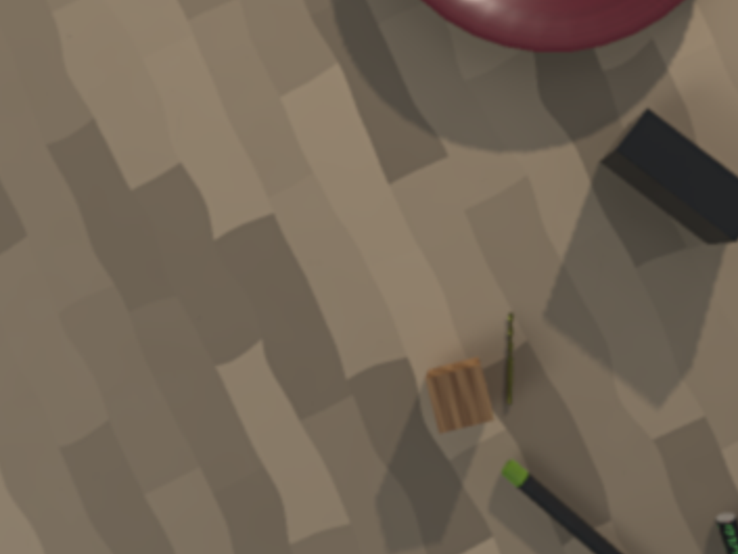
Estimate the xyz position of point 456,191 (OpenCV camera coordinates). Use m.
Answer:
(0.049, -0.047, 0.343)

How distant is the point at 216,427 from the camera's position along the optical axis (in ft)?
1.198

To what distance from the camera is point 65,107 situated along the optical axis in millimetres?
375

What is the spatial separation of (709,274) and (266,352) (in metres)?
0.244

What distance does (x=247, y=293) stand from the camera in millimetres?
361

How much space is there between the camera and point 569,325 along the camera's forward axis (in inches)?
13.21

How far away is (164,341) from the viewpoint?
0.369 meters

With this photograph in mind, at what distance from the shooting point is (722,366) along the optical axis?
32.4 centimetres

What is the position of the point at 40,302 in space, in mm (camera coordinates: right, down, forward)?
(-179, 13, 379)

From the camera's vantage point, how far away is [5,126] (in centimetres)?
38.0

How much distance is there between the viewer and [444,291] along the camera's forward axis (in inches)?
13.59
